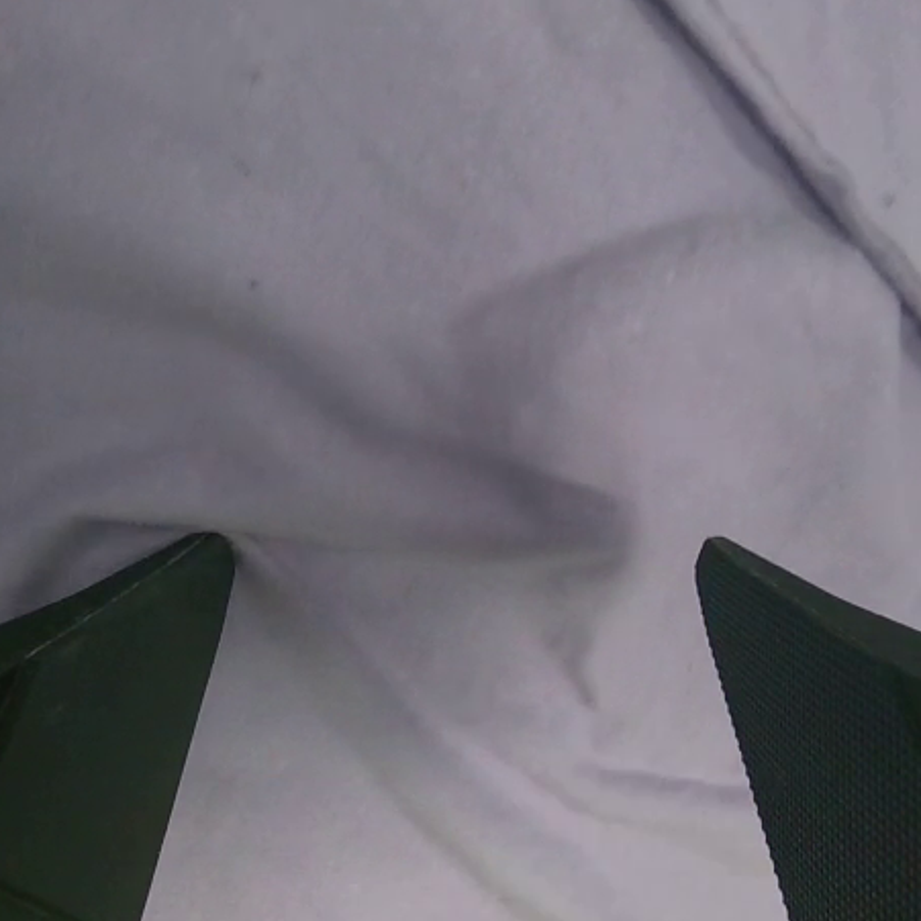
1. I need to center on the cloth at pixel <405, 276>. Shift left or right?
left
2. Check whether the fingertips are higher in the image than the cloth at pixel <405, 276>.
no
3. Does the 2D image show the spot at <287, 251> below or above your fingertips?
above
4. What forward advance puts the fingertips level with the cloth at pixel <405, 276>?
0.04 m
